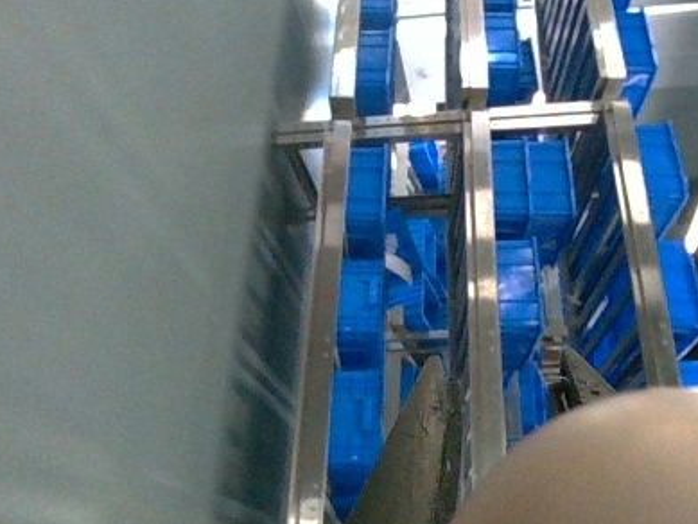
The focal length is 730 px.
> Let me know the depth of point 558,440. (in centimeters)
8.5 centimeters
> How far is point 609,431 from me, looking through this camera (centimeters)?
8.2 centimeters
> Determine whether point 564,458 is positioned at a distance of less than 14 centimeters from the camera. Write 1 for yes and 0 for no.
1
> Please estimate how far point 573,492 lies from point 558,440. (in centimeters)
0.8 centimeters
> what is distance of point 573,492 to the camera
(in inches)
3.0 inches
